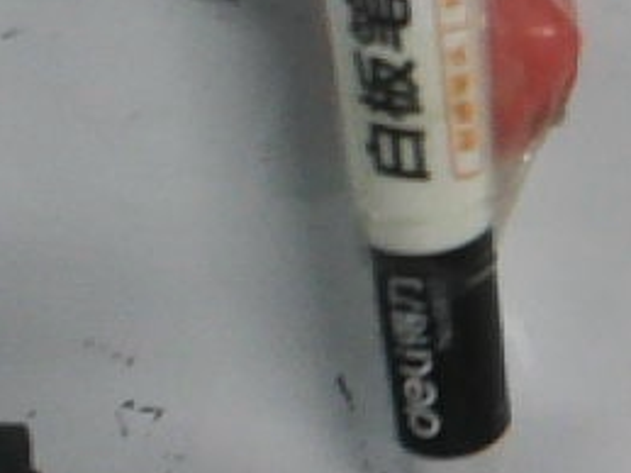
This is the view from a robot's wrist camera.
From the camera's viewpoint, the farther of the spot at pixel x=332, y=423 and the spot at pixel x=283, y=135 is the spot at pixel x=332, y=423.
Between the spot at pixel x=525, y=176 and the spot at pixel x=1, y=415, the one more in the foreground is the spot at pixel x=525, y=176.
The image puts the spot at pixel x=278, y=362 at a depth of 17.4 centimetres.
Relative to the camera, the spot at pixel x=140, y=218 sits at a depth of 16.3 centimetres.
The distance of the spot at pixel x=1, y=415 from the spot at pixel x=179, y=279 is about 3.9 centimetres.
